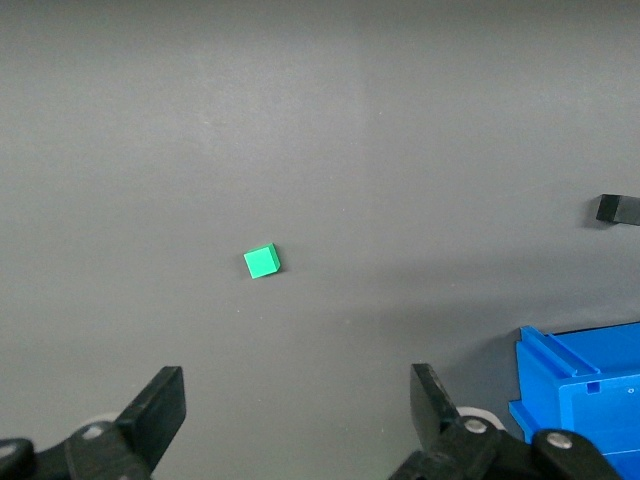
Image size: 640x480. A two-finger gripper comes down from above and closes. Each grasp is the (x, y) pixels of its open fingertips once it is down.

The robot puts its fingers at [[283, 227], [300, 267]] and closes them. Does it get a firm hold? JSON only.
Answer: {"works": false, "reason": "misses"}

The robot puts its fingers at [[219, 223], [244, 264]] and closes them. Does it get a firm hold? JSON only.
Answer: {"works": false, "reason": "finger_hits_object"}

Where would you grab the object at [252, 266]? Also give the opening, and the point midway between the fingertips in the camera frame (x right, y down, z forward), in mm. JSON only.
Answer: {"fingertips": [[245, 264], [284, 252]], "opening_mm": 58, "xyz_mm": [-82, 20, 543]}

